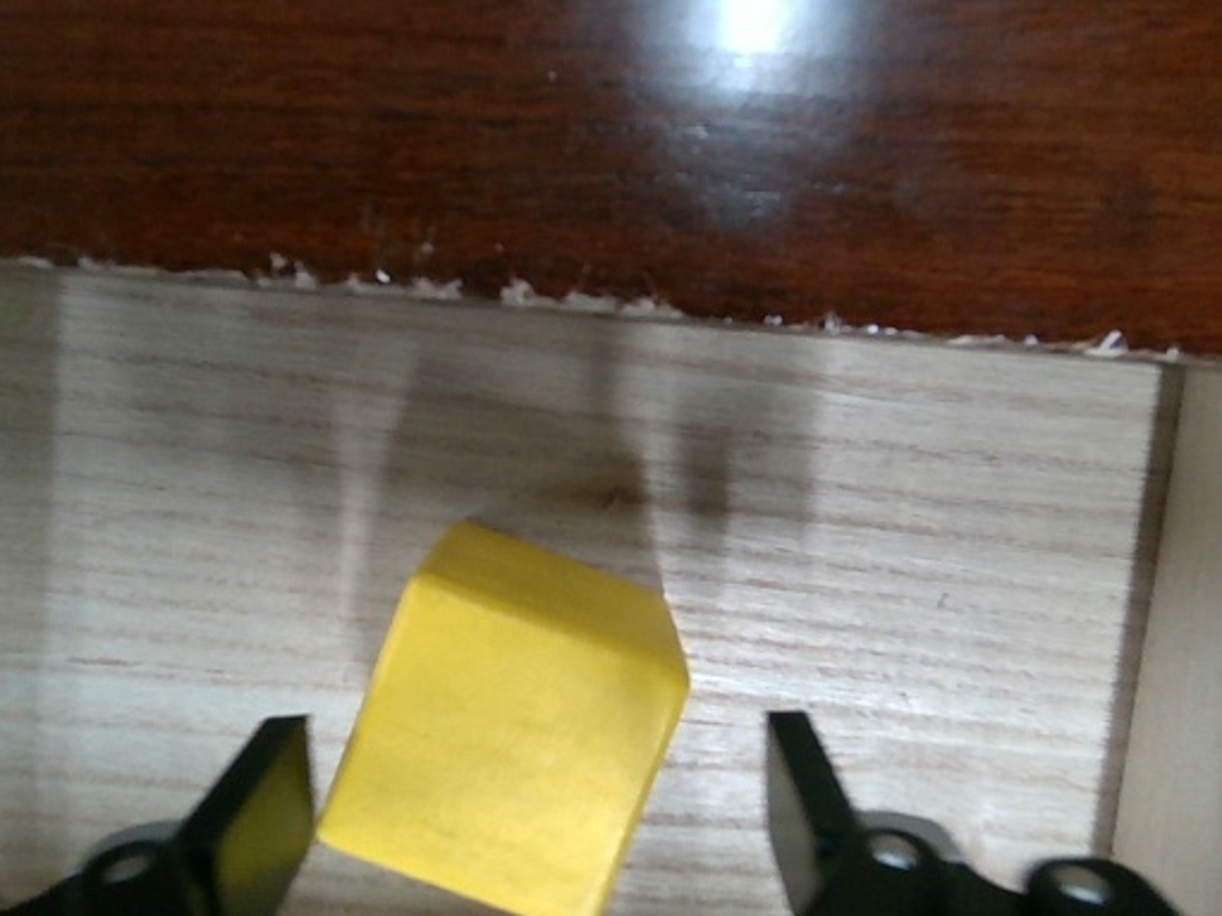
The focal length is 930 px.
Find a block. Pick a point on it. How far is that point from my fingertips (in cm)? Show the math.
Where the fingertips would meet: at (537, 742), depth: about 16.4 cm
Block: at (510, 725), depth: about 15.2 cm
Forward = object depth - fingertip depth = 15.2 - 16.4 = -1.2 cm
Right of the fingertips: about -0.4 cm
Down from the fingertips: about -0.7 cm
Straight-line distance = sqrt(forward^2 + right^2 + down^2) = sqrt((-1.2)^2 + (-0.4)^2 + (-0.7)^2) = 1.4 cm
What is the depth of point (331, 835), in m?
0.15
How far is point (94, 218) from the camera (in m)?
0.11
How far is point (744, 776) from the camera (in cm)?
20.4
